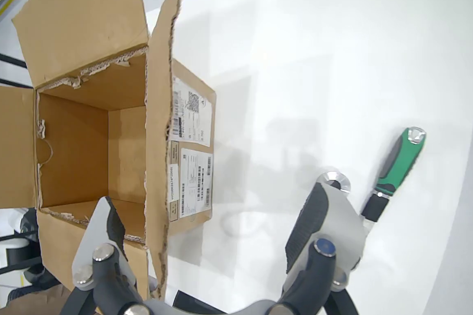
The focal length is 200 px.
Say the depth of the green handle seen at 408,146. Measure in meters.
0.215 meters
